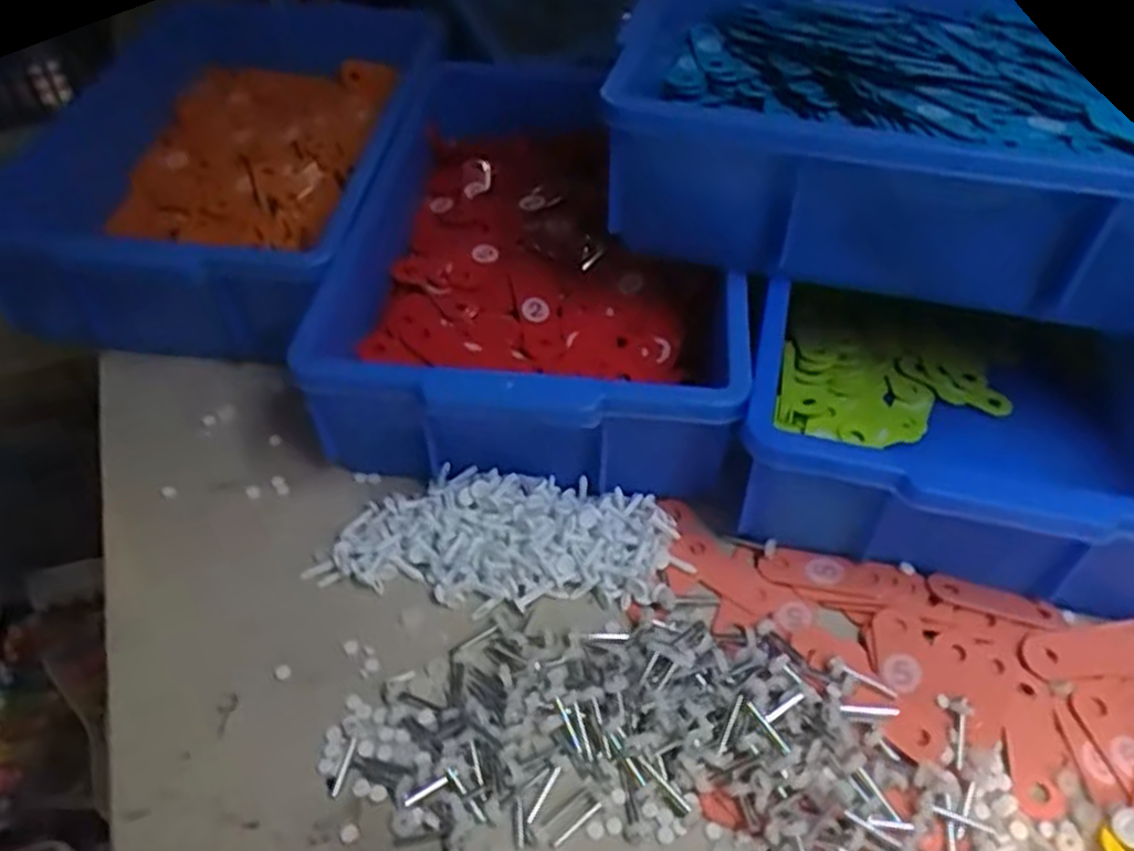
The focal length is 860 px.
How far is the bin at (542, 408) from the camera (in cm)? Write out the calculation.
Endpoints: (288, 349), (750, 349)
Actual span: about 30.2 cm
Apparent span = 750 - 288 = 462 px
Distance = focal length * actual span / apparent span = 860 * 30.2 / 462 = 56.2 cm
